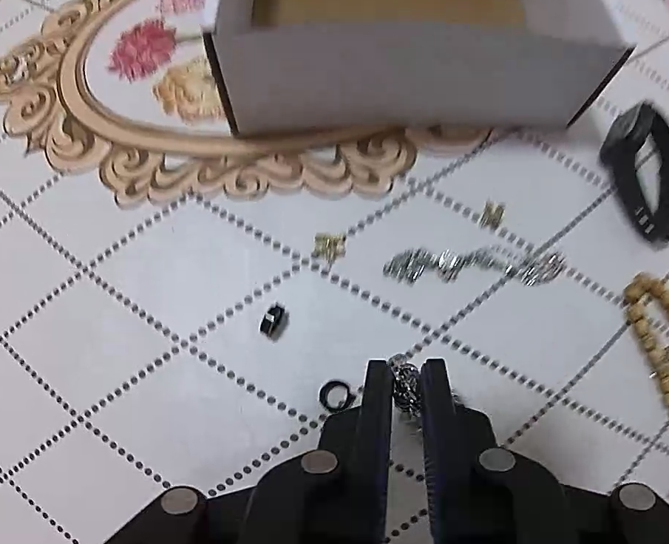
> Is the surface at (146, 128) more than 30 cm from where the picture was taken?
No.
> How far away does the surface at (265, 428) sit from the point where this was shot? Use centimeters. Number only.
17.3
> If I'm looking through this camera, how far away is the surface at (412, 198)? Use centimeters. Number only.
20.0
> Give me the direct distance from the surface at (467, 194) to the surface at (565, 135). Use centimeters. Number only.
7.2
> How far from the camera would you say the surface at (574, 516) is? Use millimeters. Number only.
64
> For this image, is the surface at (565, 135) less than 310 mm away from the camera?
Yes.
